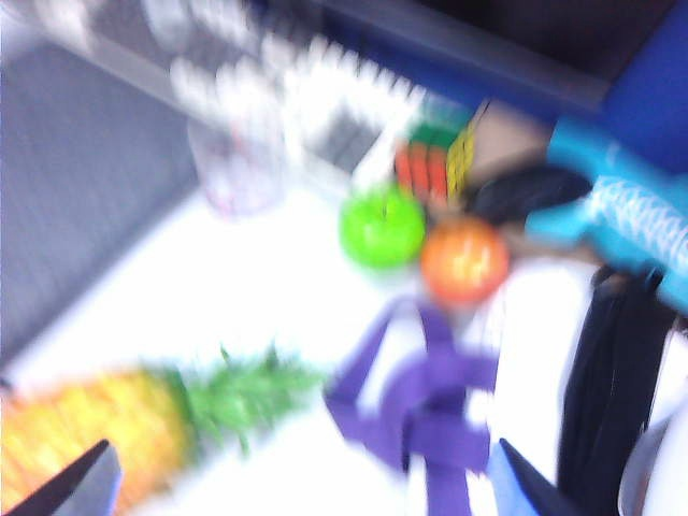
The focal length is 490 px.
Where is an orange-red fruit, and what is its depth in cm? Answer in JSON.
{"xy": [464, 261], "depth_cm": 40.5}
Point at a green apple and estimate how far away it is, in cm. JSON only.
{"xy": [383, 227], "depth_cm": 41.5}
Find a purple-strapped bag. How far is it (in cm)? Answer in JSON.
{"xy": [426, 414], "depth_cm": 35.0}
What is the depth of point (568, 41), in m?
0.336
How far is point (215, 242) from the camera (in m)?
0.456
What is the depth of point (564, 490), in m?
0.346
